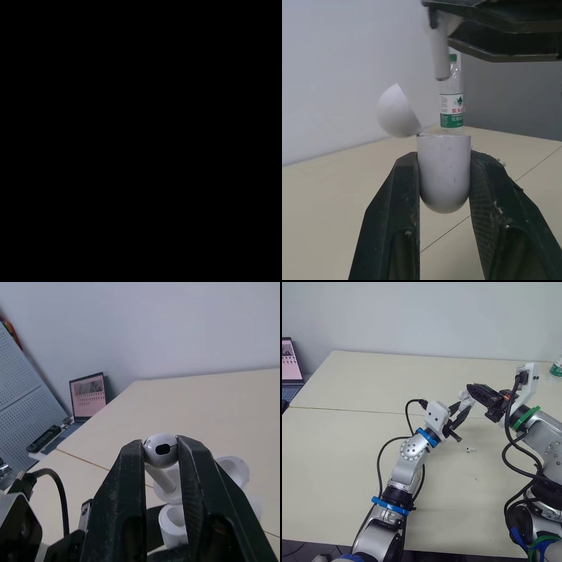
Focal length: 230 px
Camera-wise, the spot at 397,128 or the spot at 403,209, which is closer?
Looks like the spot at 403,209.
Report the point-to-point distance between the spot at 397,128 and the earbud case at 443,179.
Straight line: 2.9 centimeters.
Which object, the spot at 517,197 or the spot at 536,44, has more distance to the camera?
It's the spot at 536,44.
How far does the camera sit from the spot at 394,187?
Approximately 7.1 centimeters.
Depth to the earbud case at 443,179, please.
It's about 8.0 centimeters away.
